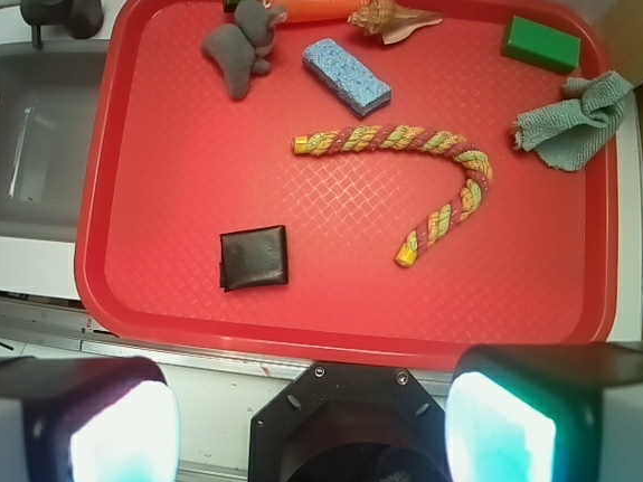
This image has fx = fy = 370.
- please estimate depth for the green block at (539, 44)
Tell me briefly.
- Around 29.8 centimetres.
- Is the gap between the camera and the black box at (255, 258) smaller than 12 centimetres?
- no
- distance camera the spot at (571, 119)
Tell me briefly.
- Roughly 25.9 centimetres.
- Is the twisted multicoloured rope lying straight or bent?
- The rope is bent into a curve.
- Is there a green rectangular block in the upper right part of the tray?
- Yes, a green rectangular block is located there.
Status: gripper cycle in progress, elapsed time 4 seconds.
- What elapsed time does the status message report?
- The status message reports an elapsed time of 4 seconds.
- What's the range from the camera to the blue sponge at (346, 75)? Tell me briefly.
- The depth is 28.6 centimetres.
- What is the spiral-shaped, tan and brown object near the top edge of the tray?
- It is a seashell.
